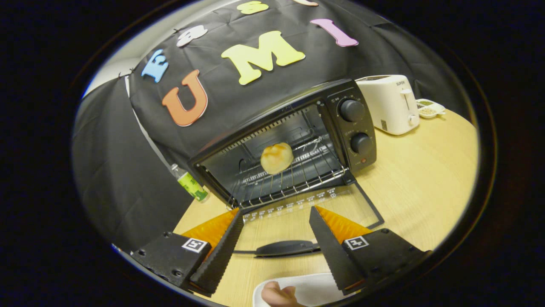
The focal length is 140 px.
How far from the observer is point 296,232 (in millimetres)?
204

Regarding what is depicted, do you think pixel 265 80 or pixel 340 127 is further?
pixel 265 80

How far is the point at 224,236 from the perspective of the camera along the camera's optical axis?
0.09m

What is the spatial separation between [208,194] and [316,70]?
786 mm

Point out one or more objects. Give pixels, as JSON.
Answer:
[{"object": "bench", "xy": [417, 178]}]

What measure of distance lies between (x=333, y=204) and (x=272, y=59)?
28.24 inches

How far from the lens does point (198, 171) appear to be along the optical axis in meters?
0.25

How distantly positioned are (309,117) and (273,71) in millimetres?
395

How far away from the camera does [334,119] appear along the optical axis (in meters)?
0.18

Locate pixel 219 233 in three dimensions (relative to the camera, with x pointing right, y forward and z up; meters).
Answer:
(-0.045, 0.090, -0.067)

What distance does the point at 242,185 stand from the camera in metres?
0.34

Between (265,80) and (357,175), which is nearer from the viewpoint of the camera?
(357,175)

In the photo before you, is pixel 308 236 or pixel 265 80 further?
pixel 265 80

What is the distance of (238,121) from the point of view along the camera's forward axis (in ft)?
2.09

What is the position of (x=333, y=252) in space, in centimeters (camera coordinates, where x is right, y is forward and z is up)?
(4.0, 6.8, -7.3)

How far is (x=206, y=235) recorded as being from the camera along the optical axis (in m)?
0.08

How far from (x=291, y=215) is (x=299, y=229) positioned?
0.136 feet

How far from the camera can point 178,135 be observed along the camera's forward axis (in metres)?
0.68
